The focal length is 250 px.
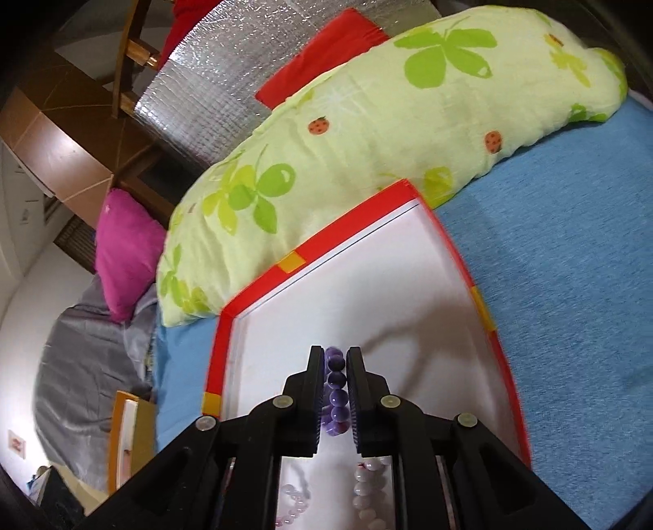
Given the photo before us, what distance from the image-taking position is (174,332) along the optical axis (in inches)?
19.38

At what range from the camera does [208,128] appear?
669 millimetres

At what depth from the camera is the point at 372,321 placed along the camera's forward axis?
17.3cm

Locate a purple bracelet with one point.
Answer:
(336,387)

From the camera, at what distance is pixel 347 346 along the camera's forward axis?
17.6cm

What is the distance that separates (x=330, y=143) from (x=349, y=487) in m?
0.253

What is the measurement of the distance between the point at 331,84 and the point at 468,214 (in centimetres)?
17.5

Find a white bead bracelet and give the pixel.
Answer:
[367, 493]

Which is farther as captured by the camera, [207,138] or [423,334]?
[207,138]

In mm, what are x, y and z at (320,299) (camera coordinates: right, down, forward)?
(-9, 10, 221)

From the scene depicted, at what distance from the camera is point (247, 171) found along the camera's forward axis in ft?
0.761

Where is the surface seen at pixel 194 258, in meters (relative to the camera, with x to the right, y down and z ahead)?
(-0.181, -0.039, 0.296)

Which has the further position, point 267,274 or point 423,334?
point 267,274

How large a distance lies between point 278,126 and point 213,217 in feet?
0.440

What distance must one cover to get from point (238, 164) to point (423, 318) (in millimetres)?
255

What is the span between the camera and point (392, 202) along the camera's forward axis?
197mm

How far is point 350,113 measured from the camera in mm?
169

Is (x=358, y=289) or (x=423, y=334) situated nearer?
(x=423, y=334)

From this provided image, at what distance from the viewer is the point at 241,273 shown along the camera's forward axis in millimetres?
279
